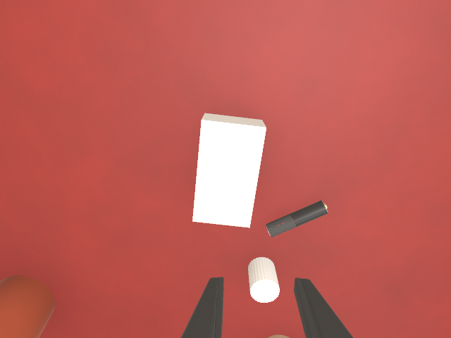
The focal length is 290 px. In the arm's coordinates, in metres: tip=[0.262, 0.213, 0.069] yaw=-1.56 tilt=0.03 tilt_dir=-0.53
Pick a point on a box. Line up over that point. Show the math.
Box: pixel (227, 169)
Going straight down, the gripper lands at: (245, 182)
Error right in the image ≈ -0.011 m
Error up in the image ≈ 0.009 m
Image right, in the arm's axes = (cos(yaw), sin(yaw)) = (cos(-1.56), sin(-1.56)) = (0.011, -1.000)
Image up, in the arm's axes = (-sin(yaw), cos(yaw)) = (1.000, 0.011)
Move = error right × image right + error up × image up = -0.011 × (0.011, -1.000) + 0.009 × (1.000, 0.011) = (0.009, 0.011) m
Goal = tip + move = (0.262, 0.213) + (0.009, 0.011) = (0.271, 0.224) m
Length of the move = √(0.009² + 0.011²) = 0.014 m
Lined up before moving (within 0.02 m)? 0.014 < 0.02, so yes
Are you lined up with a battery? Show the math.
Battery: pixel (297, 218)
Going straight down, the gripper lands at: (245, 182)
Error right in the image ≈ 0.038 m
Error up in the image ≈ -0.034 m
Image right, in the arm's axes = (cos(yaw), sin(yaw)) = (cos(-1.56), sin(-1.56)) = (0.011, -1.000)
Image up, in the arm's axes = (-sin(yaw), cos(yaw)) = (1.000, 0.011)
Move = error right × image right + error up × image up = 0.038 × (0.011, -1.000) + (-0.034) × (1.000, 0.011) = (-0.034, -0.038) m
Goal = tip + move = (0.262, 0.213) + (-0.034, -0.038) = (0.228, 0.175) m
Length of the move = √((-0.034)² + (-0.038)²) = 0.051 m
Lined up (within 0.02 m)? 0.051 ≥ 0.02, so no
